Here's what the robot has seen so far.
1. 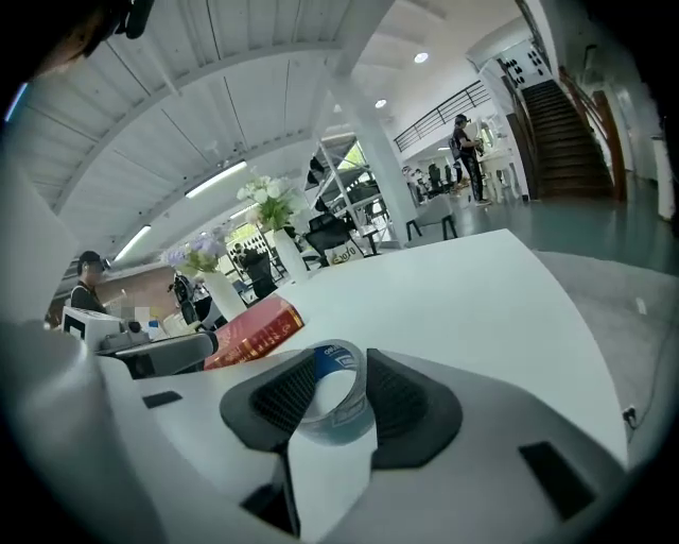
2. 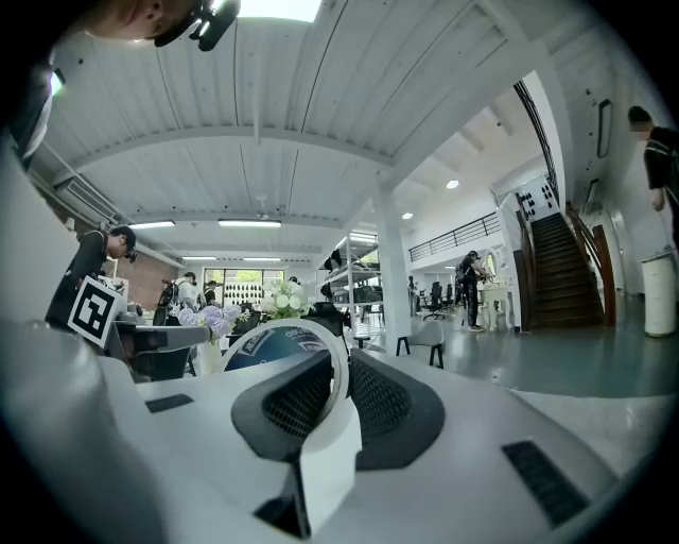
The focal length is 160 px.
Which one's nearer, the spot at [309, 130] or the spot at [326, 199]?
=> The spot at [309, 130] is closer to the camera.
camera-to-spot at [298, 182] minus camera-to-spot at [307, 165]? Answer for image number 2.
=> Around 12.9 inches, I think.
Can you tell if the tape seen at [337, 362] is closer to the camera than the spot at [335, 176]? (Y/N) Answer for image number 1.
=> Y
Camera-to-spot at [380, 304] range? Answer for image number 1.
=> The depth is 10.7 inches.
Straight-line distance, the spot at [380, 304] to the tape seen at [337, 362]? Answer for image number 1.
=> About 5.4 inches apart.
